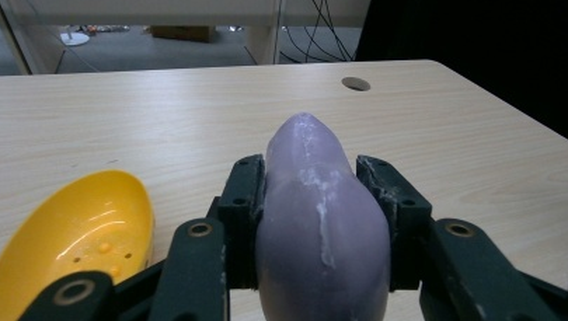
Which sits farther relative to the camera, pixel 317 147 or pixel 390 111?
pixel 390 111

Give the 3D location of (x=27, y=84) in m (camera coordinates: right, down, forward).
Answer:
(-0.333, -0.098, 0.390)

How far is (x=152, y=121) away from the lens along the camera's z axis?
1.188 ft

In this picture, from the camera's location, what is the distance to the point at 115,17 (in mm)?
1593

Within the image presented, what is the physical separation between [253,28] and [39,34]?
1.27m

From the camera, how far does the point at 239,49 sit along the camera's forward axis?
7.996 ft

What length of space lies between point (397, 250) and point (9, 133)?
0.40 metres

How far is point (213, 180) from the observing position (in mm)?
300

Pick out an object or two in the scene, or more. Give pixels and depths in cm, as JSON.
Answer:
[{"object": "yellow bowl-like shell", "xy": [76, 233], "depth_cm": 20.4}]

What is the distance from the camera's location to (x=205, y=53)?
2.28 m

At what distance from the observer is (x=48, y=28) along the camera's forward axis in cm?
185.7

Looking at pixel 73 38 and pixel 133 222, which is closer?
pixel 133 222

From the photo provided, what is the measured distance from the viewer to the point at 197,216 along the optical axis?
0.27 m

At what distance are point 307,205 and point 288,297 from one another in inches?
0.80

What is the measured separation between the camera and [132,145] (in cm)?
32.5

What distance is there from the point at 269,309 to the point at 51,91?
0.45 metres

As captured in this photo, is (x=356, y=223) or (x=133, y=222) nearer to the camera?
(x=356, y=223)

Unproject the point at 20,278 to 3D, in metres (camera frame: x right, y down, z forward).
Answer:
(-0.147, 0.066, 0.169)
